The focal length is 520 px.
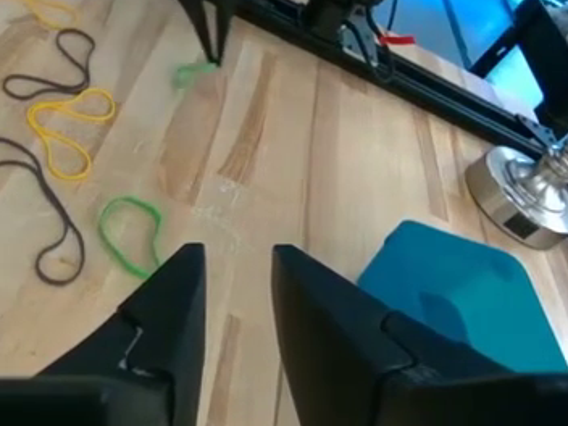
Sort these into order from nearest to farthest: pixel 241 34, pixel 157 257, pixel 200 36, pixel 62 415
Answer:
pixel 62 415
pixel 157 257
pixel 200 36
pixel 241 34

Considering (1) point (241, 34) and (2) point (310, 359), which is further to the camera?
(1) point (241, 34)

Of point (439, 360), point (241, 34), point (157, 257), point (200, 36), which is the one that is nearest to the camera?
point (439, 360)

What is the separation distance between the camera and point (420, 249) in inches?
17.60

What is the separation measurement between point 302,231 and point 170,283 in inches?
14.89

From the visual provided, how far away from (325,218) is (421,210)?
0.134 meters

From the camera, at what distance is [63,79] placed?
1.393 feet

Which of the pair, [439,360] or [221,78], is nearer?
[439,360]

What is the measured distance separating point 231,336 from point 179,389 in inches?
12.17

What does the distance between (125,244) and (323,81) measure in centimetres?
36.8

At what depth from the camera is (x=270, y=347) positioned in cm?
37.3

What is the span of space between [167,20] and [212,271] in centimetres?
32.0

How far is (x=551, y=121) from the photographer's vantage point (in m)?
1.264

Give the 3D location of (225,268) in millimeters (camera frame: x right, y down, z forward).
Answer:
(-45, 41, 394)

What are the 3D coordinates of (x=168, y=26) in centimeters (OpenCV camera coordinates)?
(-12.6, -20.5, 55.4)

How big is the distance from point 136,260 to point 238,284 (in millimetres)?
78

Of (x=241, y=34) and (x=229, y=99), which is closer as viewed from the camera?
(x=229, y=99)

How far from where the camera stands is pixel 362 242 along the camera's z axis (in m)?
0.491

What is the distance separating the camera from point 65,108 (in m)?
0.407

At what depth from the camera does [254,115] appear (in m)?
0.529

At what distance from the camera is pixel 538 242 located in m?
0.626

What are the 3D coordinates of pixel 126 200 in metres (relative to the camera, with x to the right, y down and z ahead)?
(-0.119, -0.009, 0.384)

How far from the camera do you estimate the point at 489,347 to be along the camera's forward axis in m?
0.460
